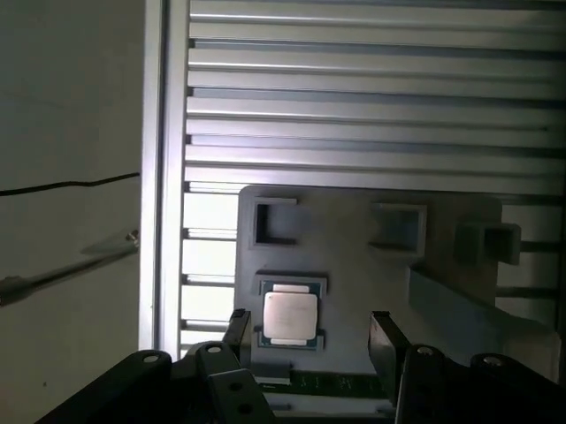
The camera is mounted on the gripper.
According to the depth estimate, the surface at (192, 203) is 0.30 m from the camera.
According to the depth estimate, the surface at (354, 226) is 0.29 m from the camera.
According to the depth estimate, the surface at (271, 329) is 0.28 m from the camera.
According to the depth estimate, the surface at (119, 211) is 1.12 m from the camera.
